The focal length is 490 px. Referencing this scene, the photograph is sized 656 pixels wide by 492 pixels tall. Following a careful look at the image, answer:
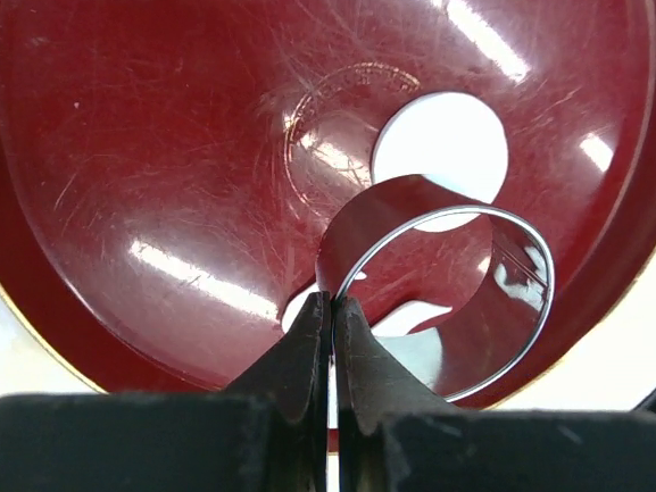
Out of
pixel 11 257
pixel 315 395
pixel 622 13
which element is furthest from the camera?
pixel 622 13

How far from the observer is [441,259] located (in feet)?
0.787

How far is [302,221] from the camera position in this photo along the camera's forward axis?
8.59 inches

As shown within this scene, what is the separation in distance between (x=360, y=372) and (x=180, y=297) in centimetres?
15.4

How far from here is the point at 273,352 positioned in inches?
3.83

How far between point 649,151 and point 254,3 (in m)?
0.194

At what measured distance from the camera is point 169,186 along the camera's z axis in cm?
20.2

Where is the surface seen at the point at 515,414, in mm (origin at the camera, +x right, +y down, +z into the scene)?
(13, 12, 33)

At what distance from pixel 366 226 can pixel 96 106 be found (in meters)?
0.118

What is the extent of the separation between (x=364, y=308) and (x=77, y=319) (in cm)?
12.9

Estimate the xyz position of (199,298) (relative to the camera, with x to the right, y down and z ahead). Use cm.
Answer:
(-5.9, 2.4, 22.4)

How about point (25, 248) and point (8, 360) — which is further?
point (8, 360)

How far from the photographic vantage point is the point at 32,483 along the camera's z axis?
0.031 m

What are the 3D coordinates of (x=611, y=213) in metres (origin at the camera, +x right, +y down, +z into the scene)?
(0.145, -0.017, 0.249)

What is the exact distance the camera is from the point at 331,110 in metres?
0.201

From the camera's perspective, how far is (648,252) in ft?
0.777

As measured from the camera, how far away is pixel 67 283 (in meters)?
0.209

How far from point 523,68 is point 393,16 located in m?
0.062

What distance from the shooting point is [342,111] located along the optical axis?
202 mm

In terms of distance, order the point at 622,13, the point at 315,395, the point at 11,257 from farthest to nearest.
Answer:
the point at 622,13 > the point at 11,257 > the point at 315,395

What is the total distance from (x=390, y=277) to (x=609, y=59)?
139mm

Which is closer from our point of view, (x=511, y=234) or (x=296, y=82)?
(x=511, y=234)

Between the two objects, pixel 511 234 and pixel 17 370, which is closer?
pixel 511 234
